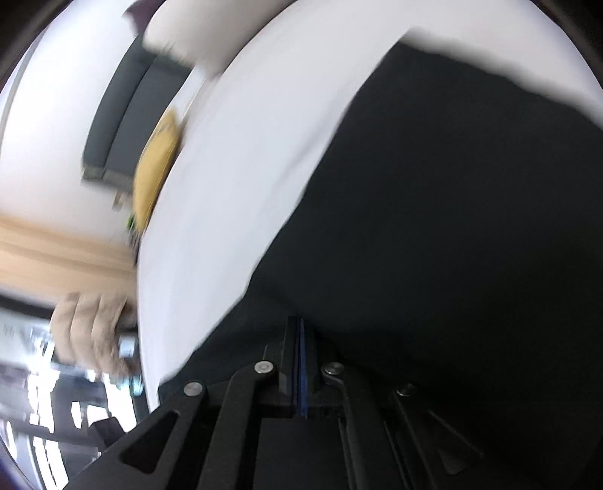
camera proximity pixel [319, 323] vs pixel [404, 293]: Pixel [404, 293]
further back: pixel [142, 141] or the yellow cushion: Pixel [142, 141]
